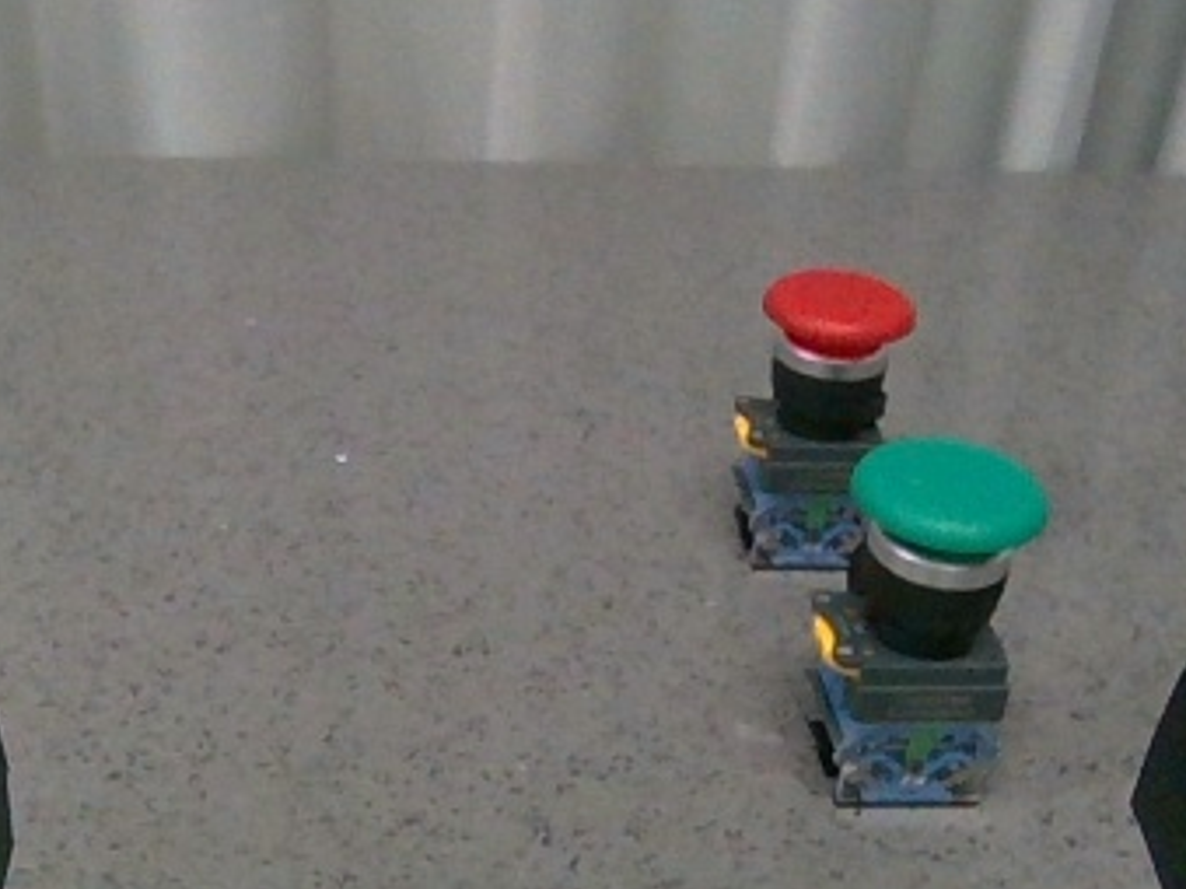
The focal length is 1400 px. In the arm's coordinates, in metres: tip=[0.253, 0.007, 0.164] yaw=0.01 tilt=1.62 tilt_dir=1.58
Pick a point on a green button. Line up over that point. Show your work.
Green button: at (918, 631)
Spot straight below the gripper: below the picture
Error right in the picture ≈ 0.096 m
Error up in the picture ≈ 0.154 m
Picture right, in the arm's axes = (cos(yaw), sin(yaw)) = (cos(0.01), sin(0.01)) = (1.000, 0.010)
Picture up, in the arm's axes = (-sin(yaw), cos(yaw)) = (-0.010, 1.000)
Move = error right * picture right + error up * picture up = 0.096 * (1.000, 0.010) + 0.154 * (-0.010, 1.000) = (0.094, 0.155) m
New position = tip + move = (0.253, 0.007) + (0.094, 0.155) = (0.347, 0.162) m
Length of the move = sqrt(0.094^2 + 0.155^2) = 0.181 m
Already lined up (within 0.02 m)? 0.181 >= 0.02, so no
